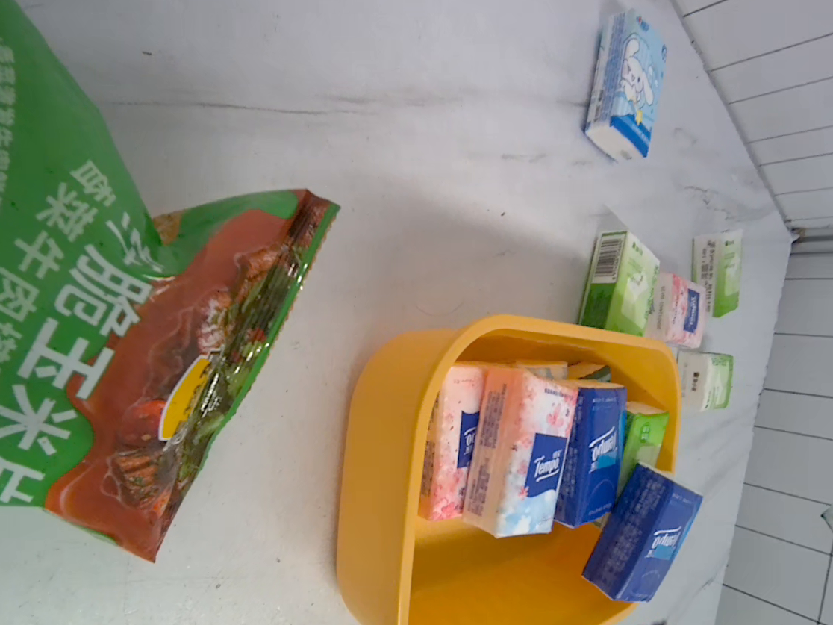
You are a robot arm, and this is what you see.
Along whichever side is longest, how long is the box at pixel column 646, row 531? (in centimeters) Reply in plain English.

Best guess, 7 cm.

